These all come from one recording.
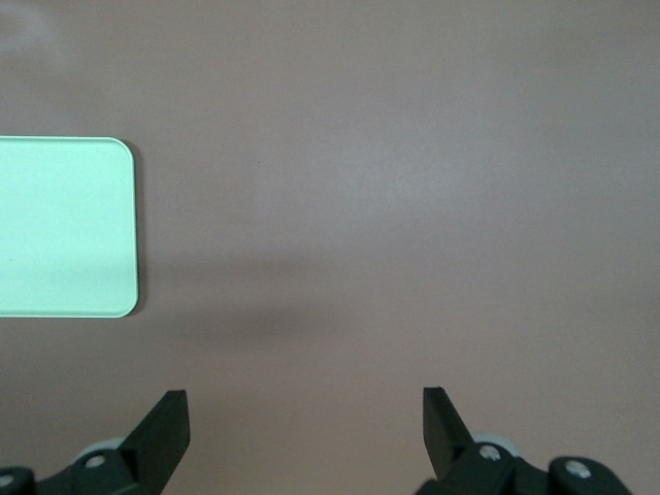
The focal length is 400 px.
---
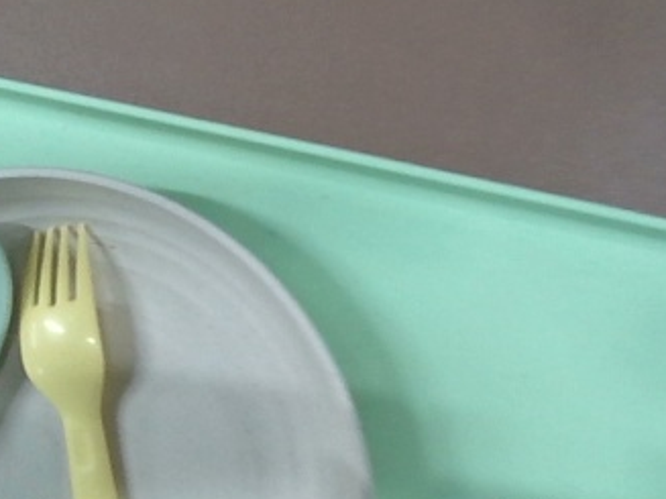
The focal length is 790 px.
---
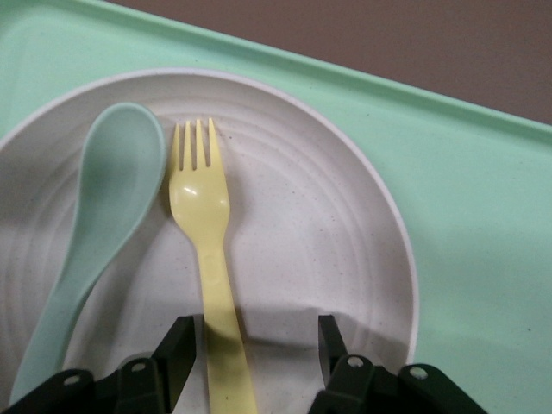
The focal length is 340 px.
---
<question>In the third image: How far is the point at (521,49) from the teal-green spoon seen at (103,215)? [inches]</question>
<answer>Best guess: 8.4 inches.</answer>
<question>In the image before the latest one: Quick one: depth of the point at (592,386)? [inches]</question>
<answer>Maybe 9.1 inches.</answer>
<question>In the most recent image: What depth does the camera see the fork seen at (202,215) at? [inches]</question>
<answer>5.7 inches, roughly.</answer>
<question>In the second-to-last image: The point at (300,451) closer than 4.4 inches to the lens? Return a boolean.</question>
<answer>false</answer>
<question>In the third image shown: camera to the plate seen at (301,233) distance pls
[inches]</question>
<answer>Close to 6.2 inches.</answer>
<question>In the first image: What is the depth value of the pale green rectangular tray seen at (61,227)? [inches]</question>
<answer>The depth is 23.2 inches.</answer>
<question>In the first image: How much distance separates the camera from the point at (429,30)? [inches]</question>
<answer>About 22.4 inches from the camera.</answer>
